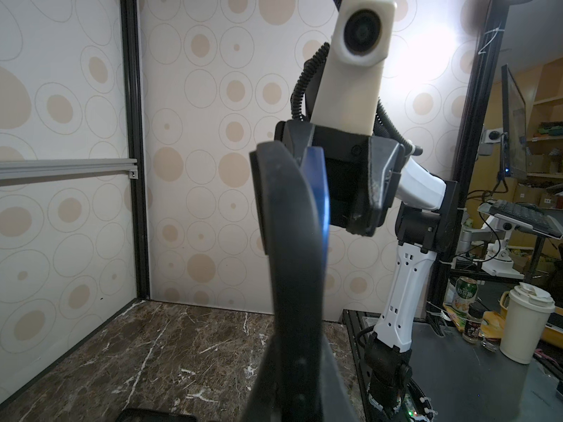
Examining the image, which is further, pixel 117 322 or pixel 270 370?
pixel 117 322

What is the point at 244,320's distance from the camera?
0.747m

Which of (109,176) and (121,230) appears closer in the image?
(109,176)

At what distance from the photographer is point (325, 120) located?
0.601 ft

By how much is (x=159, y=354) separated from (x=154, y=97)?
0.697 metres

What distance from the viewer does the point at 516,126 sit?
0.541 m

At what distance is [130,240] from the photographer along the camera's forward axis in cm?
82.5

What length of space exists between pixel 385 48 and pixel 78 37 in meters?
0.780

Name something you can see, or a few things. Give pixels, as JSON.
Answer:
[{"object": "phone", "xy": [320, 190]}]

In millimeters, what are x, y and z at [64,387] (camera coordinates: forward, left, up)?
(526, 456, -348)

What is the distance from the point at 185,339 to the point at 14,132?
22.34 inches

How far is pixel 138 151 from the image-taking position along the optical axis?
78.6 cm

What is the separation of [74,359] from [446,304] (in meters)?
1.166

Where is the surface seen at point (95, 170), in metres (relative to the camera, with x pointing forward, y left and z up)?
(0.646, 0.482, 0.099)

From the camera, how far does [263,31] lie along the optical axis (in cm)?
69.2

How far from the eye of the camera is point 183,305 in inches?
31.89

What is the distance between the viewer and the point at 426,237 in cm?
43.3

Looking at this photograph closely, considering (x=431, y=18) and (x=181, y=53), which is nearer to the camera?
(x=431, y=18)
